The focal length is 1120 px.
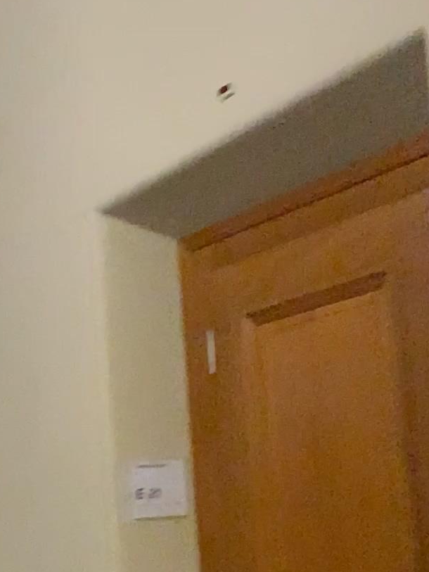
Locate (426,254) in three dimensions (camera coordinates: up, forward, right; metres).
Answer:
(0.08, 3.27, 0.60)

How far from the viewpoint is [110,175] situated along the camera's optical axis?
4058mm

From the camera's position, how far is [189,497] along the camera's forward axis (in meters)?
4.00

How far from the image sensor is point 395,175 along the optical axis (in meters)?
3.39

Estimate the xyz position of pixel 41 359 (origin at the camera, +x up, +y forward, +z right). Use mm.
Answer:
(-288, 4360, -675)

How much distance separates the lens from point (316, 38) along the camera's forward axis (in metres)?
3.23

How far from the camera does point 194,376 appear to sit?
406cm

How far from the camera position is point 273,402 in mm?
3728

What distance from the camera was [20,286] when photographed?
4550 millimetres

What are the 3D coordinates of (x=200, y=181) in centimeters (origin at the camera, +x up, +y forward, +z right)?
(35, 380, -5)

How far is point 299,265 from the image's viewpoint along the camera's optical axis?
3.69 m

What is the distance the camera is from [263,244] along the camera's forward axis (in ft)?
12.7
